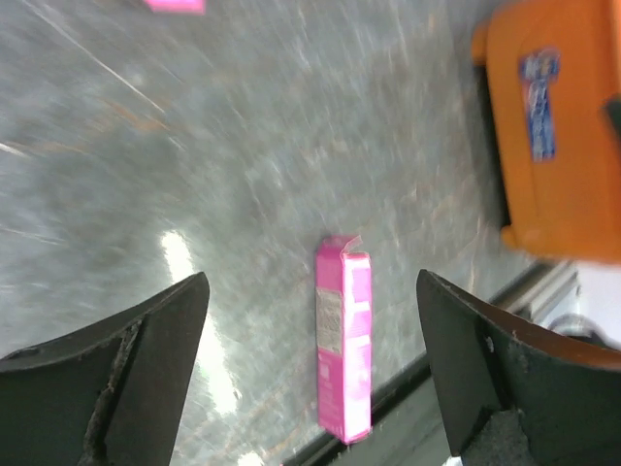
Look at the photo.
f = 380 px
<question>Of the orange tub at (548, 52) and the pink toothpaste box at (343, 269), which do my fingertips lie closer to?</question>
<answer>pink toothpaste box</answer>
